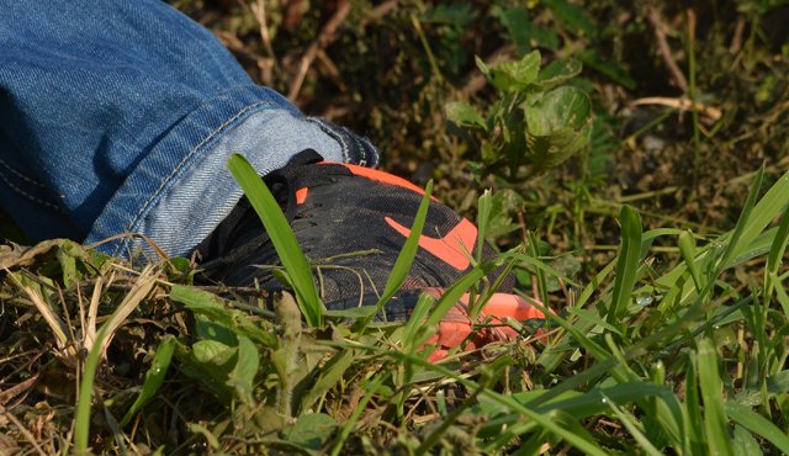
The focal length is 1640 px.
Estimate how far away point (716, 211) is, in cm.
124.2
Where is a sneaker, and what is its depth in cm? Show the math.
Location: (358, 243)
Endpoints: (232, 211), (540, 314)
Apparent size = sqrt((540 - 232)**2 + (314 - 211)**2) = 325 px
Actual size ~ 19.1 cm
Distance = focal length * actual size / apparent size = 1640 * 19.1 / 325 = 96.4 cm
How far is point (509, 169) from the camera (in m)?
1.13
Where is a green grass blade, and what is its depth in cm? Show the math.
Location: (280, 238)
Endpoints: (237, 154), (322, 324)
Apparent size = sqrt((322 - 237)**2 + (324 - 154)**2) = 190 px
Actual size ~ 9.4 cm
Distance = focal length * actual size / apparent size = 1640 * 9.4 / 190 = 81.1 cm
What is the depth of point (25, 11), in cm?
106.4
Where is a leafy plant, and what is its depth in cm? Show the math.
Location: (527, 117)
Endpoints: (475, 146), (580, 89)
Apparent size = sqrt((580 - 475)**2 + (146 - 89)**2) = 119 px
Actual size ~ 7.9 cm
Distance = focal length * actual size / apparent size = 1640 * 7.9 / 119 = 108.9 cm
